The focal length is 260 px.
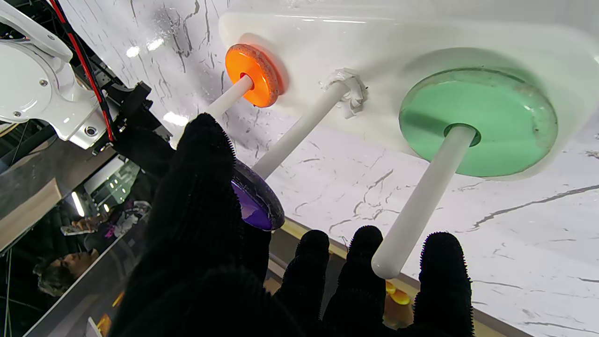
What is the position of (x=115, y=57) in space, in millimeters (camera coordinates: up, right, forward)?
(265, -388, 566)

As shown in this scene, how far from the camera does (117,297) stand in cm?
106.1

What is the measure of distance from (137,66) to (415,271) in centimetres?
62.7

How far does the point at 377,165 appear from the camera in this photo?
0.832ft

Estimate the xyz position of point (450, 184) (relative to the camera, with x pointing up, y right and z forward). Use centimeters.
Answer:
(-0.6, 13.2, 20.9)

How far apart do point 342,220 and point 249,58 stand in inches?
12.34

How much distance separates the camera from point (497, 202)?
19.2cm

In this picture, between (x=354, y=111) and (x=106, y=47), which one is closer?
(x=354, y=111)

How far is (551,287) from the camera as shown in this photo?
22.2 centimetres

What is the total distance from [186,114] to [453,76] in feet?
1.741

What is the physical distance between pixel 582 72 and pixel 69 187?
2.062 meters

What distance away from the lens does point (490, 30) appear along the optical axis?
92mm

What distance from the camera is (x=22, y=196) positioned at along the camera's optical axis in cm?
170.3

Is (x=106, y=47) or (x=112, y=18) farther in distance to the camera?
(x=106, y=47)

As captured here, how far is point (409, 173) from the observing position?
0.761ft

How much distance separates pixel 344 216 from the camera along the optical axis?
16.04 inches

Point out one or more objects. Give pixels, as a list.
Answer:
- purple ring [255, 201]
- orange ring [253, 74]
- green ring [478, 122]

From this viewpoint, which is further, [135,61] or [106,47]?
[106,47]
